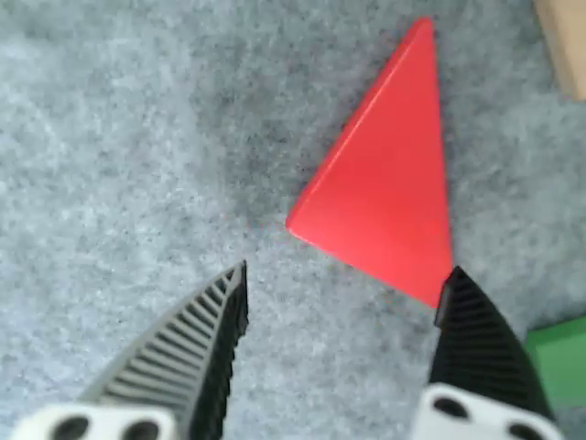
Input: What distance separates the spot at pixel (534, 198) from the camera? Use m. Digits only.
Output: 0.149
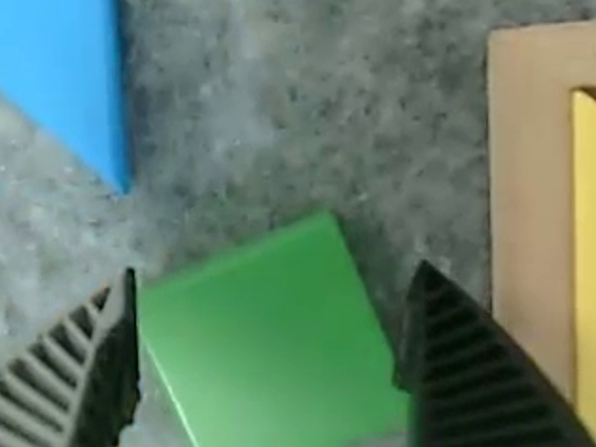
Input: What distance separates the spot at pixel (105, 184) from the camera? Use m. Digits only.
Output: 0.133
